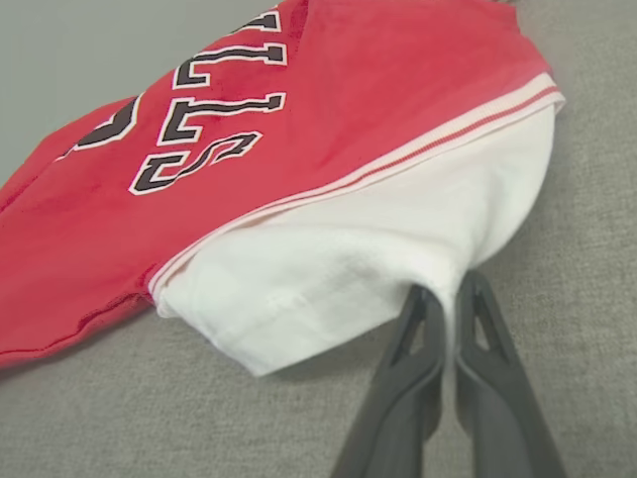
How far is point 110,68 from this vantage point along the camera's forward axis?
70.8cm

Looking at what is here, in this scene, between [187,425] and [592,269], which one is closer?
[592,269]

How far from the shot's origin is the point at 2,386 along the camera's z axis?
0.766ft

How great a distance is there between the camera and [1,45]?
0.720m

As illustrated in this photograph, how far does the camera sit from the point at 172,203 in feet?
0.741

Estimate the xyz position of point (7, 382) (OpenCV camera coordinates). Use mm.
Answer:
(-120, 56, 234)

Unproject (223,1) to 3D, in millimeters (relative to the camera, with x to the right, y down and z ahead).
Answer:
(-104, -266, 581)

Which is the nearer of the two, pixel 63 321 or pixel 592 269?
pixel 592 269

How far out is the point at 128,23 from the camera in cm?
64.1

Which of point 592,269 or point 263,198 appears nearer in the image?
point 592,269

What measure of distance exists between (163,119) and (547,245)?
0.207 m

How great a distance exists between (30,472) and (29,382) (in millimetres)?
42

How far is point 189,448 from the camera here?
160 mm

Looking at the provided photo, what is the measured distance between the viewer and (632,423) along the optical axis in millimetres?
96

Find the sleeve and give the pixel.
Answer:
(364, 254)

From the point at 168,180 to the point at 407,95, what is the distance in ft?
0.399

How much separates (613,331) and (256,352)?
0.089m

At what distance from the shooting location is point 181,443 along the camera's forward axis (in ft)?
0.533
